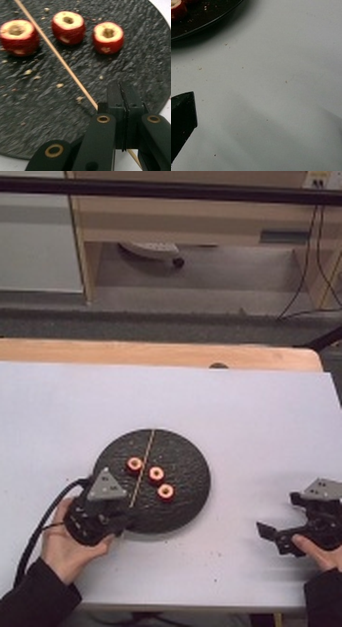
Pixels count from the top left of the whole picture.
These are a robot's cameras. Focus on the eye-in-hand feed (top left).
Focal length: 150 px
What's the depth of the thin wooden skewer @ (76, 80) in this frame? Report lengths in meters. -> It's about 0.132 m away.
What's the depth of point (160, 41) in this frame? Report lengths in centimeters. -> 14.4 cm.
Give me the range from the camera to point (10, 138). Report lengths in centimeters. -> 10.1 cm from the camera.
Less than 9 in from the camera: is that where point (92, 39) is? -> Yes
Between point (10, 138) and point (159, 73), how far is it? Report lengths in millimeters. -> It's about 121 mm.
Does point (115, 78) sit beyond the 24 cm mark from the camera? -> No
